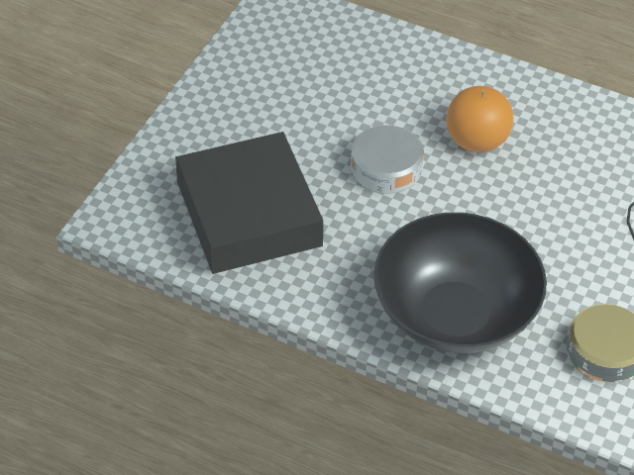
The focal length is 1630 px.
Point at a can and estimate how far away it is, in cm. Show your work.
Pixel: (602, 342)
Endpoints: (600, 304), (600, 380)
Span in the image = 380 - 304 = 76 px
Actual span ≈ 8.5 cm
Depth = focal length × actual span / span in the image = 1630 × 8.5 / 76 = 182.3 cm
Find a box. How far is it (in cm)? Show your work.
Pixel: (249, 202)
Endpoints: (191, 216), (307, 187)
Span in the image = √((307 - 191)² + (216 - 187)²) = 120 px
Actual span ≈ 13.6 cm
Depth = focal length × actual span / span in the image = 1630 × 13.6 / 120 = 184.7 cm
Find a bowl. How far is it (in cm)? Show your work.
Pixel: (460, 281)
Endpoints: (374, 282), (546, 282)
Span in the image = 546 - 374 = 172 px
Actual span ≈ 18.4 cm
Depth = focal length × actual span / span in the image = 1630 × 18.4 / 172 = 174.4 cm
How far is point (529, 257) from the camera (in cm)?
178.7
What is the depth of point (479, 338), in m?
1.769
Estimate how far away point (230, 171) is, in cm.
186.7
